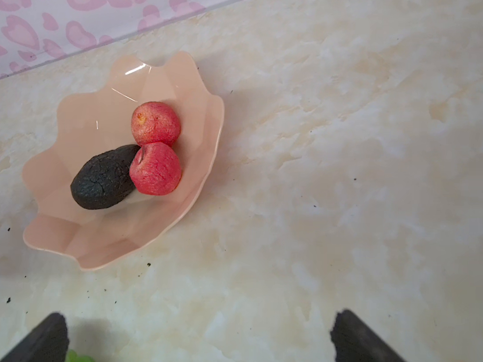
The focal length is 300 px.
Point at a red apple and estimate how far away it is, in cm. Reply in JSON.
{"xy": [156, 167], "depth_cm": 29.6}
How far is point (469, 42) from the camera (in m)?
0.290
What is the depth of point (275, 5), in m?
0.424
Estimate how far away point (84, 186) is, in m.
0.313
